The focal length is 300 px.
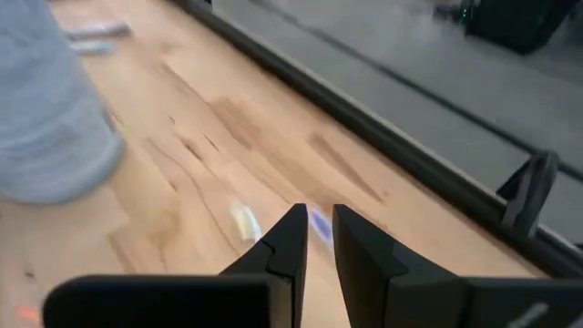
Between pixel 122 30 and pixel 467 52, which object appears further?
pixel 467 52

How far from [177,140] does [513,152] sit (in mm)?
1788

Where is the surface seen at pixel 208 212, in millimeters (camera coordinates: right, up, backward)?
(-72, -42, -254)

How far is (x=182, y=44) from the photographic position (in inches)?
17.11

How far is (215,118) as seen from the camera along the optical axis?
13.04 inches

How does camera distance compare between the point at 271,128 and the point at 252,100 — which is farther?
the point at 252,100

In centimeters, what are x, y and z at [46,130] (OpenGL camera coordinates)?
(-17.7, 2.4, -21.1)

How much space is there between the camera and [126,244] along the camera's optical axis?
0.233 meters

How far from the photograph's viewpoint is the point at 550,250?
0.226 m

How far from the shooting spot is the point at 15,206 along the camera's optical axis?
25.1 cm

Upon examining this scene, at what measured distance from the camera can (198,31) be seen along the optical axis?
18.11 inches

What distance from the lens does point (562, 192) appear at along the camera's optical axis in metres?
1.382

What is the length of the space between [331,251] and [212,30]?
0.393 metres

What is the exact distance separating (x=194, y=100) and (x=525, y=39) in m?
2.604

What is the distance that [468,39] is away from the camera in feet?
7.580

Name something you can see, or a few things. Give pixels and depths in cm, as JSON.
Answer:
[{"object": "table", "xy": [318, 231], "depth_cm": 24.6}]

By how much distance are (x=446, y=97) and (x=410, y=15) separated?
45.33 inches
